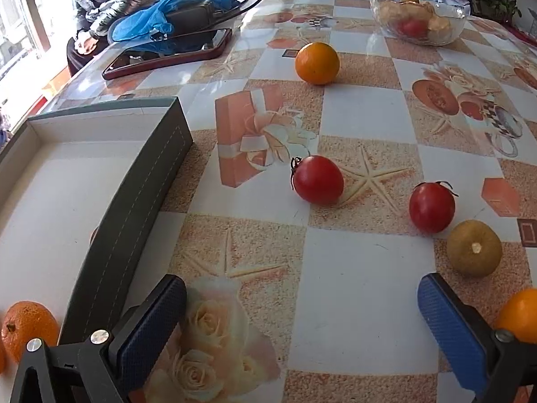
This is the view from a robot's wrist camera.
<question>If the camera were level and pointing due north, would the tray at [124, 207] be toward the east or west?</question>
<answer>west</answer>
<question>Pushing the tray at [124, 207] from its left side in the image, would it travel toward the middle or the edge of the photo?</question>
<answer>the middle</answer>
